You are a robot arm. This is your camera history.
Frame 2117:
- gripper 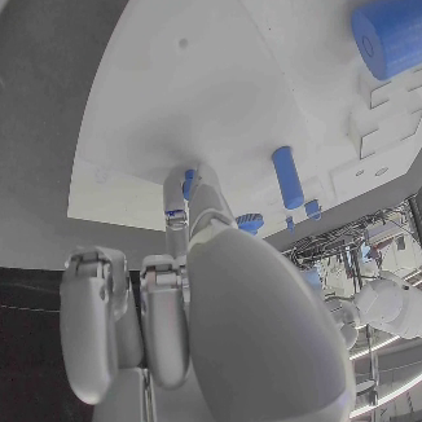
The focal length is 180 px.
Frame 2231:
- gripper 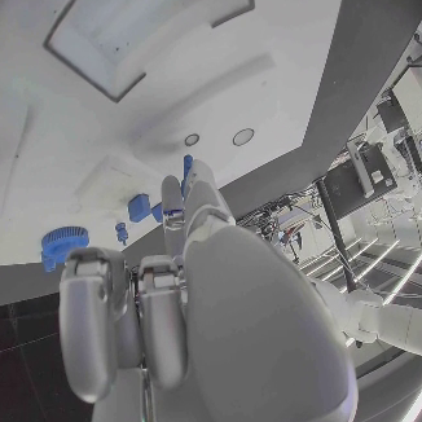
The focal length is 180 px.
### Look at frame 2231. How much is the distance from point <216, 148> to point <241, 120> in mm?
34 millimetres

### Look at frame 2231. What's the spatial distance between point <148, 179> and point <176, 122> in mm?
64 millimetres

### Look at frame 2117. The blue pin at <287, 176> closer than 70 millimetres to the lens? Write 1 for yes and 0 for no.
0

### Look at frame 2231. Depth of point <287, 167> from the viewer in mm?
321 millimetres

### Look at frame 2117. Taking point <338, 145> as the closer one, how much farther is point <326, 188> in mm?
76 millimetres

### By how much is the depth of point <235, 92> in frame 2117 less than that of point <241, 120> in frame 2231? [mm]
47 millimetres

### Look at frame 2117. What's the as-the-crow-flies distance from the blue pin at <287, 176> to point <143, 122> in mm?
104 millimetres

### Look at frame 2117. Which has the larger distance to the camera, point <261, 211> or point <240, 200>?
Point <261, 211>

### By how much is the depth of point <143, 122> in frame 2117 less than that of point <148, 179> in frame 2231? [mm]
65 millimetres

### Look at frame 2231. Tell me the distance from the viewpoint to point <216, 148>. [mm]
167 millimetres

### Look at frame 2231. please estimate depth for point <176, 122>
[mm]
119 millimetres

